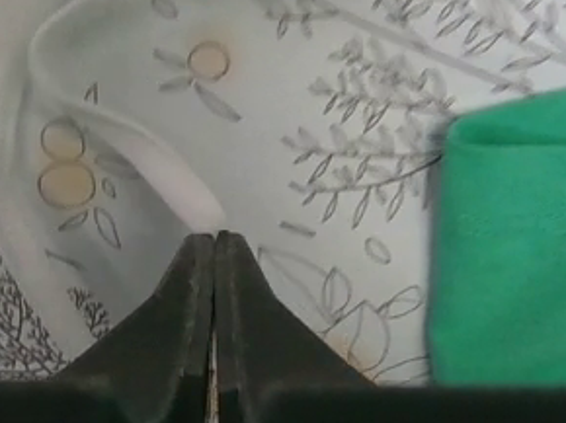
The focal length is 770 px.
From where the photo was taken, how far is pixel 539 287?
17.3 cm

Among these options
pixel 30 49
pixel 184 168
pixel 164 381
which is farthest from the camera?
pixel 184 168

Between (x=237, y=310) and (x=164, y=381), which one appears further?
(x=237, y=310)

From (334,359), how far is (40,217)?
102 millimetres

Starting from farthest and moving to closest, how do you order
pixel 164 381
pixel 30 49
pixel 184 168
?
pixel 184 168 → pixel 30 49 → pixel 164 381

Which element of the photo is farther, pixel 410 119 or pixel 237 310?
pixel 410 119

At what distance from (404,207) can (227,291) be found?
0.241 ft

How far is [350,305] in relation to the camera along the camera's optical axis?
0.594 feet

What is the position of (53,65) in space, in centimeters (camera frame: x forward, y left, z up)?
(15.5, 4.8, 3.0)

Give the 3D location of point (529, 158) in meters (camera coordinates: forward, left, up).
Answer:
(0.164, -0.051, 0.011)

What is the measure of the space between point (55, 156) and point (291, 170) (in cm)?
5.2

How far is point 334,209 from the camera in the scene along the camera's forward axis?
0.567 ft

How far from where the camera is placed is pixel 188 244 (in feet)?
0.442

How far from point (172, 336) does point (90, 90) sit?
0.084 meters

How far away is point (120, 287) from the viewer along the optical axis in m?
0.177

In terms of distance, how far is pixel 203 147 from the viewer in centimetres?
16.6

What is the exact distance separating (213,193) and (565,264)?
0.078 meters

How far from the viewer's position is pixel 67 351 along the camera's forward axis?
18.2 centimetres

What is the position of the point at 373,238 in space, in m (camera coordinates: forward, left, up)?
(0.176, -0.020, -0.006)

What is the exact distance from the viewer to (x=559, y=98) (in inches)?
6.48

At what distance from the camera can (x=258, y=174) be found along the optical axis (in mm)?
169

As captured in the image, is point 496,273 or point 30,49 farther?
point 496,273

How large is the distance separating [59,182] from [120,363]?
0.092m
